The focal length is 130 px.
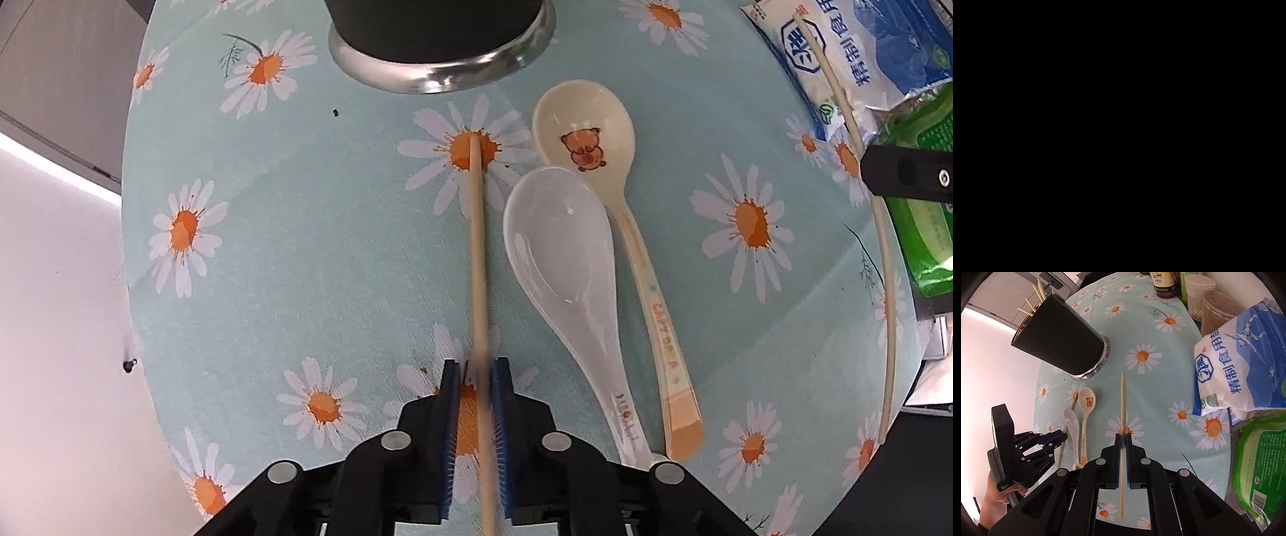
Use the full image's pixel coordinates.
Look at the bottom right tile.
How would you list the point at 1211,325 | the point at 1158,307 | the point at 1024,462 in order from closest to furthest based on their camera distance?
the point at 1211,325, the point at 1024,462, the point at 1158,307

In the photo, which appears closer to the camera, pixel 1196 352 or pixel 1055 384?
pixel 1196 352

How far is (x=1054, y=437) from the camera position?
224 mm

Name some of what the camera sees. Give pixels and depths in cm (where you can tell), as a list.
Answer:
- bottle (1164, 284)
- wooden chopstick (1122, 402)
- green packet (1261, 464)
- blue-white salt bag (1245, 361)
- black utensil cup (1058, 339): 14.3 cm

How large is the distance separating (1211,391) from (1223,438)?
0.231 ft

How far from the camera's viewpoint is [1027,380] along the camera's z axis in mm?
1166

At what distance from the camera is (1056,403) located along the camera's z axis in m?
0.27

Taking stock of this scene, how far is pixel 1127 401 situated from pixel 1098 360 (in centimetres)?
10.1

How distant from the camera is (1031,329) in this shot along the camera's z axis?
103 millimetres

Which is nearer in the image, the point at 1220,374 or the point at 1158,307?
the point at 1220,374

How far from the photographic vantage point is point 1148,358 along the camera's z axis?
0.641 feet

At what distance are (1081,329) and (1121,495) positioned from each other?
0.28 meters

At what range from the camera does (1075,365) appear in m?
0.21

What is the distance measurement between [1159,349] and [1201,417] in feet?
0.42

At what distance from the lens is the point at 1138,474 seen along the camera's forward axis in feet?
0.23

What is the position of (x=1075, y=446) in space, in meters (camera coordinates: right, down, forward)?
(-0.090, 0.078, 0.220)

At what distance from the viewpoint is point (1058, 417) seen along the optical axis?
264 mm

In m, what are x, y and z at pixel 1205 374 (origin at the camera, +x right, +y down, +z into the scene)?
(0.104, -0.040, 0.128)
